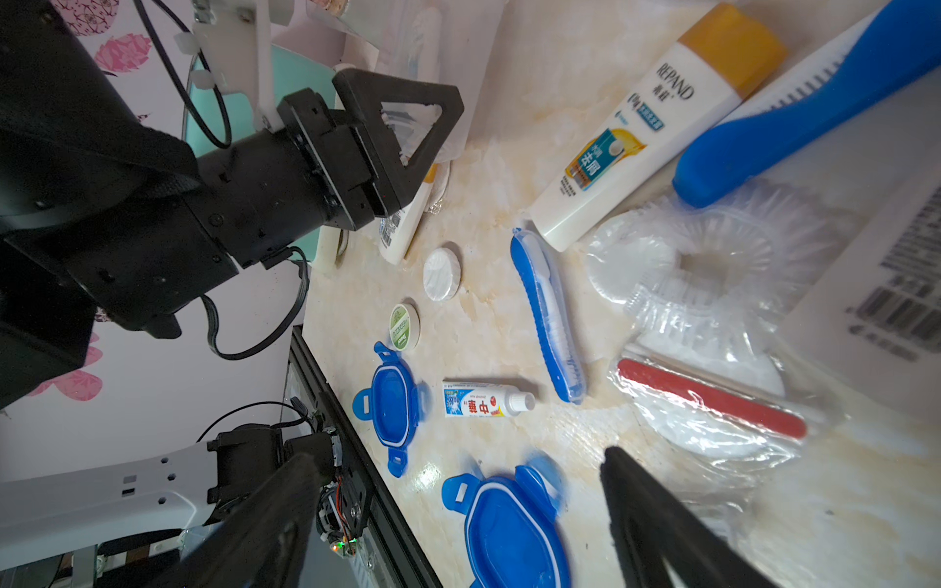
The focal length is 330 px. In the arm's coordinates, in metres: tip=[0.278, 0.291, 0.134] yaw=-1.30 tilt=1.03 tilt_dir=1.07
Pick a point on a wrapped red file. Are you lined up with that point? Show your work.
Wrapped red file: pixel (713, 402)
Spot straight below the gripper: (640, 417)
Gap right in the picture ≈ 0.035 m
Gap up in the picture ≈ 0.012 m
Picture right, in the arm's axes = (cos(yaw), sin(yaw)) = (cos(-1.30), sin(-1.30)) = (0.267, -0.964)
Picture up, in the arm's axes = (-sin(yaw), cos(yaw)) = (0.964, 0.267)
Move = gap right · picture right + gap up · picture up = 0.035 · (0.267, -0.964) + 0.012 · (0.964, 0.267) = (0.021, -0.031) m
Goal = tip + move = (0.278, 0.291) + (0.021, -0.031) = (0.299, 0.260) m
Distance to move = √(0.021² + (-0.031)²) = 0.037 m
Lined up (within 0.02 m)? 0.037 ≥ 0.02, so no
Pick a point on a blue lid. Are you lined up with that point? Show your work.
Blue lid: pixel (514, 528)
Spot straight below the gripper: (640, 417)
Gap right in the picture ≈ -0.090 m
Gap up in the picture ≈ -0.082 m
Picture right, in the arm's axes = (cos(yaw), sin(yaw)) = (cos(-1.30), sin(-1.30)) = (0.267, -0.964)
Picture up, in the arm's axes = (-sin(yaw), cos(yaw)) = (0.964, 0.267)
Move = gap right · picture right + gap up · picture up = -0.090 · (0.267, -0.964) + (-0.082) · (0.964, 0.267) = (-0.103, 0.065) m
Goal = tip + move = (0.278, 0.291) + (-0.103, 0.065) = (0.175, 0.356) m
Distance to move = √((-0.103)² + 0.065²) = 0.122 m
Lined up (within 0.02 m)? 0.122 ≥ 0.02, so no
